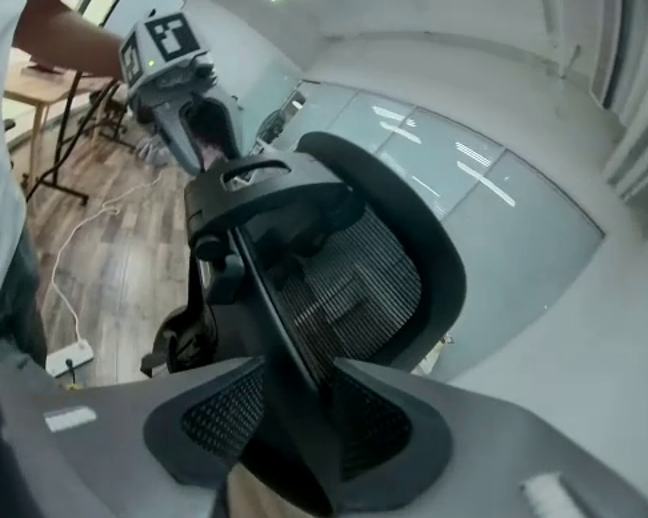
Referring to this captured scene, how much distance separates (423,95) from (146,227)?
9.708 feet

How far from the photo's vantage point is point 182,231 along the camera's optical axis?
1.383m

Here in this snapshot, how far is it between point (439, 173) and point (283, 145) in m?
2.668

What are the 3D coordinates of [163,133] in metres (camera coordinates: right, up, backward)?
(-0.175, 0.143, -0.163)

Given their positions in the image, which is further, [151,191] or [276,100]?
[276,100]

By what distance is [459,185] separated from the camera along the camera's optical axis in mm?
1536

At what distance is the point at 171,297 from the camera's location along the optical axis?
965 millimetres

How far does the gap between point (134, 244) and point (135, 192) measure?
64.9 cm

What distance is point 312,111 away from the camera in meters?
2.960

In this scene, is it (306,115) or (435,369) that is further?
(306,115)

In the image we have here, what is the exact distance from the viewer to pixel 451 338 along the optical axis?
4.160 feet

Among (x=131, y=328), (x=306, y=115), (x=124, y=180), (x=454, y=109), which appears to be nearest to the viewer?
(x=131, y=328)

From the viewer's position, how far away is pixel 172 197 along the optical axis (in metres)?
1.563

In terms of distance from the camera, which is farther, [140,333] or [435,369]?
[435,369]

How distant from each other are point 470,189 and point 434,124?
81.5 cm

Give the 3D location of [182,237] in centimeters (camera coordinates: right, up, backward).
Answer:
(-109.3, 17.3, -133.7)

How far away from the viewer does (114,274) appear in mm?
757

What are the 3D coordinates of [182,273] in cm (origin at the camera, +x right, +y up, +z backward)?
(-92.6, -9.4, -113.2)

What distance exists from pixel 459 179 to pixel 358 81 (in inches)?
87.22

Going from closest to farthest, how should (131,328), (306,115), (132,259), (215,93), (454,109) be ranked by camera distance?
(215,93), (131,328), (132,259), (454,109), (306,115)

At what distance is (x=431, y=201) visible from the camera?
5.479ft

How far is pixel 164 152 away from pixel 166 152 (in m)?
0.025

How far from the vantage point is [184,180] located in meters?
1.907
